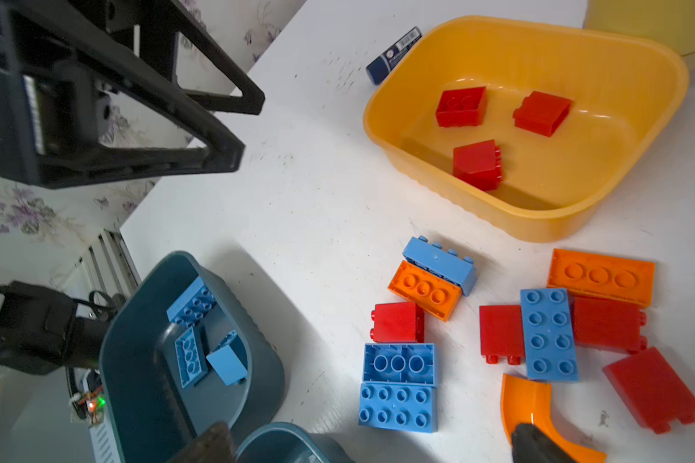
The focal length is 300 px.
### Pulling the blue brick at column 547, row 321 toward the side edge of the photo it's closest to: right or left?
right

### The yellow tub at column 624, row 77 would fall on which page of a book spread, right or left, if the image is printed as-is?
right

